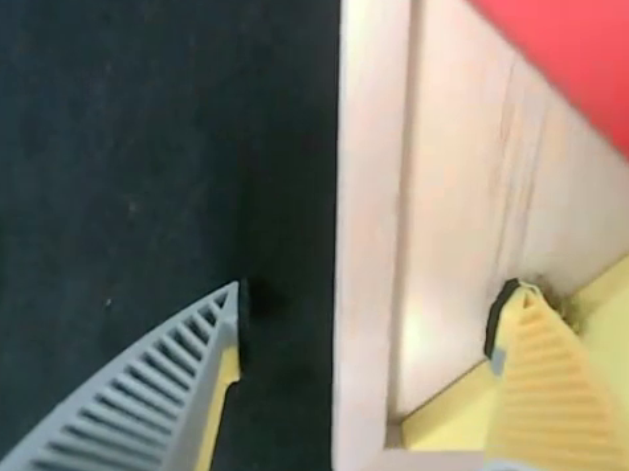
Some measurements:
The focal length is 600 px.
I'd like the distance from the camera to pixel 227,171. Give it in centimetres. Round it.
Somewhere near 10 centimetres.

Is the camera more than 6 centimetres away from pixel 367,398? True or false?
true

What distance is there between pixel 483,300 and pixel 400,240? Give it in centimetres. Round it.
I get 2 centimetres.

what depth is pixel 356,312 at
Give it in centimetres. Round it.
It's 11 centimetres away.

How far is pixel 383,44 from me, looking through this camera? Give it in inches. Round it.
Roughly 4 inches from the viewpoint.

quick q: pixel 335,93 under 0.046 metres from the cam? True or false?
false

